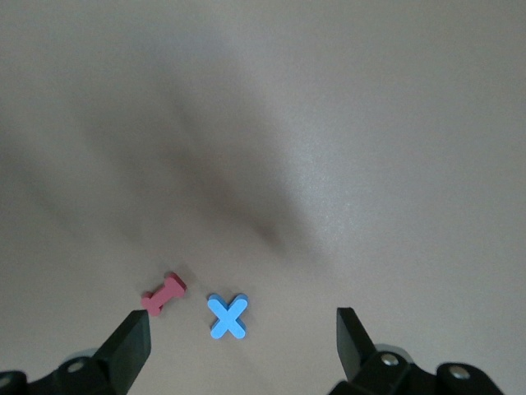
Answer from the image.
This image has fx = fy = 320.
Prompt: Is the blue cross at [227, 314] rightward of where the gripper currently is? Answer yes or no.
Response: no

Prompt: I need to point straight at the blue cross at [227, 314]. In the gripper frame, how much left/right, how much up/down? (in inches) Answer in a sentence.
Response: In the gripper frame, pointing the fingers straight at the blue cross at [227, 314] calls for a shift of 0.6 in to the left and 1.3 in down.

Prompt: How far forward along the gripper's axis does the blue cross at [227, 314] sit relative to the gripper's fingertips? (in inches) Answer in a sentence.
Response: The approach-axis offset between the TCP and the blue cross at [227, 314] is 2.5 in.

